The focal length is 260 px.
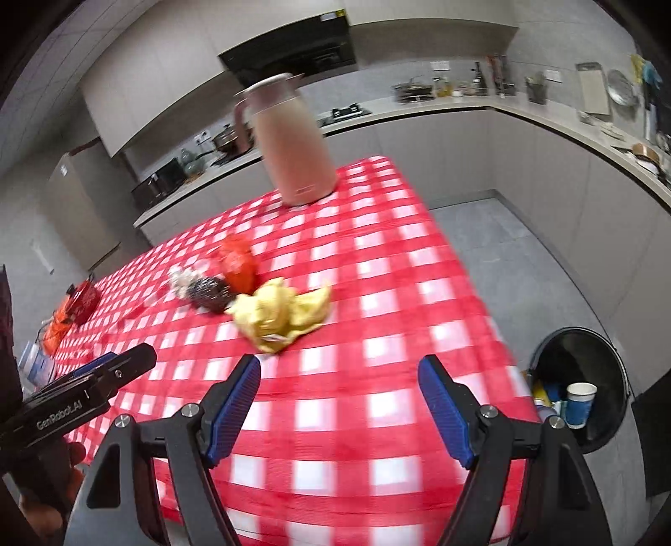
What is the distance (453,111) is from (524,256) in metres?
1.06

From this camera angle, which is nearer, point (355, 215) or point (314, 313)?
point (314, 313)

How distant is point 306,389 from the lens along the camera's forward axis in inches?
8.62

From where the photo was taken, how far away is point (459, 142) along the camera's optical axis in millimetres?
1435

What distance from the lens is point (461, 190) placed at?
171.7cm

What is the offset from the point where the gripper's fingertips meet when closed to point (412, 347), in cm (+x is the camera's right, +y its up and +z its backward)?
(6.5, -1.5, -8.7)

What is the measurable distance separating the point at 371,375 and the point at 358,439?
0.186 ft

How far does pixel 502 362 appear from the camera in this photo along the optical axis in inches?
6.98

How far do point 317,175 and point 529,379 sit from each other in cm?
51.8

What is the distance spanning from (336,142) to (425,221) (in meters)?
1.41

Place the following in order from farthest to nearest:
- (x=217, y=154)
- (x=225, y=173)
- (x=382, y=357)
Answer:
(x=217, y=154), (x=225, y=173), (x=382, y=357)

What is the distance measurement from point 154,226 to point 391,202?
2.18 metres

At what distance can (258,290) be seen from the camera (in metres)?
0.26

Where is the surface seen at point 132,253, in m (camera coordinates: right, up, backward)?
(-1.831, 0.318, -1.743)

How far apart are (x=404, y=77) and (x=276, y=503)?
2383 mm

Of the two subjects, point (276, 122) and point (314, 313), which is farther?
point (276, 122)

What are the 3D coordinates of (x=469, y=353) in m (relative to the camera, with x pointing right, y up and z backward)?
(0.112, -0.054, -0.193)

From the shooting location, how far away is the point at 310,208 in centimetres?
46.1

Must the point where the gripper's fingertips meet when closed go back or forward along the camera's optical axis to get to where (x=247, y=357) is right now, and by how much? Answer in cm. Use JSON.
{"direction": "back", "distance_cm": 2.0}

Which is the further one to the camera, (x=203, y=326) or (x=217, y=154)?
(x=217, y=154)

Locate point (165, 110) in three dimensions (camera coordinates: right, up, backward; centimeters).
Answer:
(-130.7, 136.4, -126.7)

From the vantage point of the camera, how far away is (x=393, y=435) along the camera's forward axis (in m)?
0.17

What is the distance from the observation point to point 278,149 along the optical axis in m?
0.40

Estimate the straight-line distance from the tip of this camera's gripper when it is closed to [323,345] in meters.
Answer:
0.12

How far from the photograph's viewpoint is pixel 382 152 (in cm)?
151.6

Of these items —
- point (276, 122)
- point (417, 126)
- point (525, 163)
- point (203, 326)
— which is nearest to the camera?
point (203, 326)

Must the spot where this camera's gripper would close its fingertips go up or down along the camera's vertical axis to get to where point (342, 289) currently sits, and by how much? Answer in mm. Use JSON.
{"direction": "up", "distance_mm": 36}
